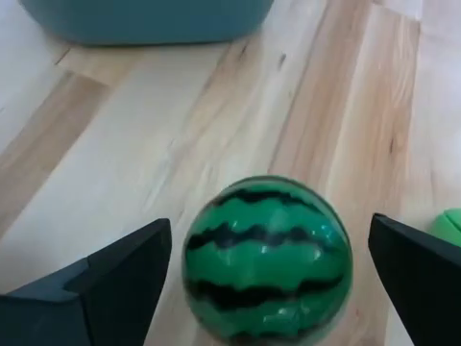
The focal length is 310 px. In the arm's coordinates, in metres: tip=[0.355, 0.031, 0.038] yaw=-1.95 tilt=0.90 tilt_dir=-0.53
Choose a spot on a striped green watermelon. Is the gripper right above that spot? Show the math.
Striped green watermelon: pixel (268, 255)
Spot straight below the gripper: (268, 230)
Gap right in the picture ≈ -0.004 m
Gap up in the picture ≈ -0.014 m
Picture right, in the arm's axes = (cos(yaw), sin(yaw)) = (cos(-1.95), sin(-1.95)) = (-0.370, -0.929)
Picture up, in the arm's axes = (-sin(yaw), cos(yaw)) = (0.929, -0.370)
Move = gap right × picture right + gap up × picture up = -0.004 × (-0.370, -0.929) + (-0.014) × (0.929, -0.370) = (-0.012, 0.009) m
Goal = tip + move = (0.355, 0.031) + (-0.012, 0.009) = (0.343, 0.040) m
Length of the move = √((-0.012)² + 0.009²) = 0.015 m
Lined up (within 0.02 m)? 0.015 < 0.02, so yes
